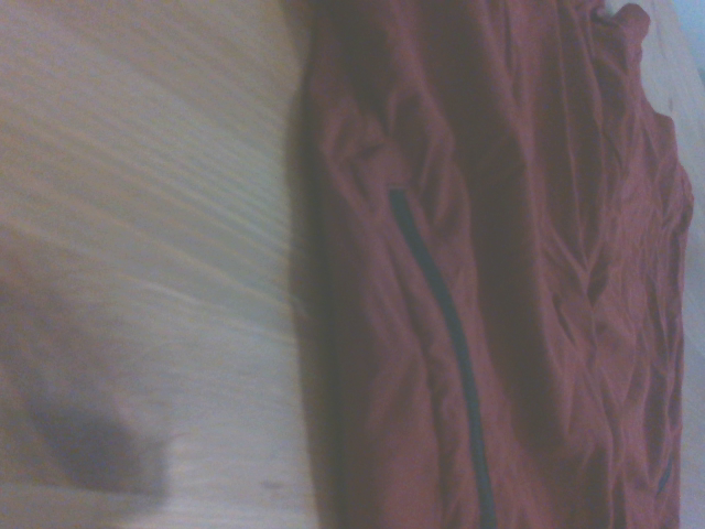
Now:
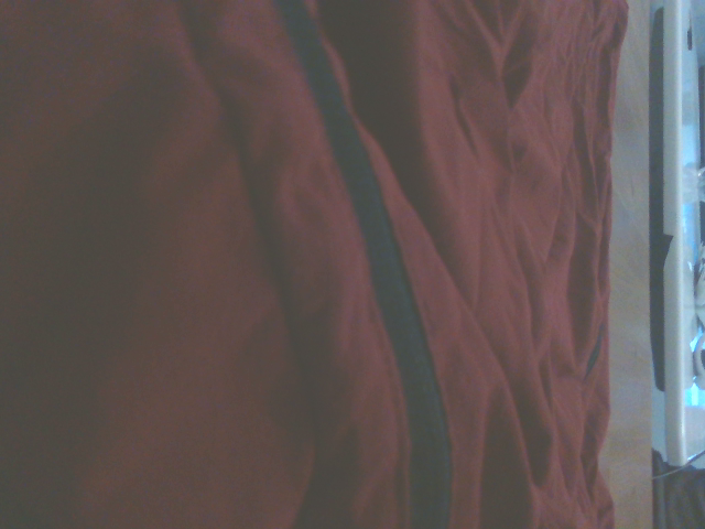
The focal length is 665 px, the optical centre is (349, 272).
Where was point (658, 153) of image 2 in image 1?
out of view
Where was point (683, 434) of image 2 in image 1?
out of view
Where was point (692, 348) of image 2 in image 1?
out of view
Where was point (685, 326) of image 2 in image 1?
out of view
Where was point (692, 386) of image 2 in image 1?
out of view
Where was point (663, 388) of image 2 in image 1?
out of view
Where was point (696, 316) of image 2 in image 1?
out of view
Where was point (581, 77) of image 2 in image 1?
[652, 259]
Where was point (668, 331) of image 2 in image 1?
out of view
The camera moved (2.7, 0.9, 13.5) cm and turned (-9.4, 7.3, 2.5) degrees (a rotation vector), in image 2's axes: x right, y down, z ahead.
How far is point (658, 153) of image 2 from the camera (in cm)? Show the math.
In image 1: out of view, so can't triangulate
Depth by eye: about 88.3 cm
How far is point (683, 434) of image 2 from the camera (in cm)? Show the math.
In image 1: out of view, so can't triangulate
Depth by eye: about 81.9 cm
